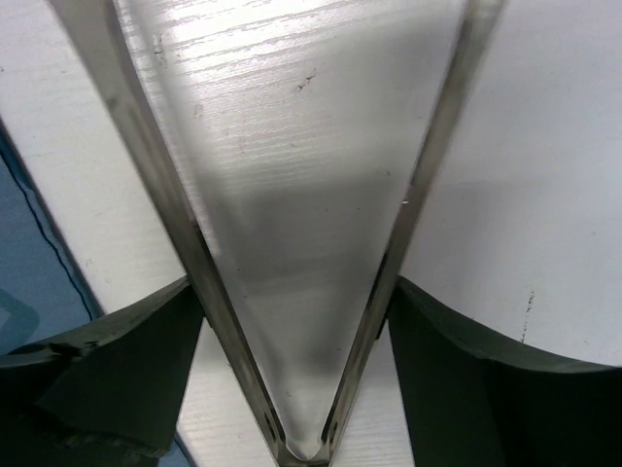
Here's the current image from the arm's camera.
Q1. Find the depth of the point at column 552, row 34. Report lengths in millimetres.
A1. 110 millimetres

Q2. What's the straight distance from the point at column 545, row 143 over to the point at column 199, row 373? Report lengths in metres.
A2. 0.166 metres

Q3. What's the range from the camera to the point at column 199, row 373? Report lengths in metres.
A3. 0.174 metres

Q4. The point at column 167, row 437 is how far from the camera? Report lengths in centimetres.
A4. 11.3 centimetres

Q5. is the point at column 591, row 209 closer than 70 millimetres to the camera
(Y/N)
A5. N

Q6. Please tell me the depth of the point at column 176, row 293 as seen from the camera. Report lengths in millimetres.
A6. 120 millimetres

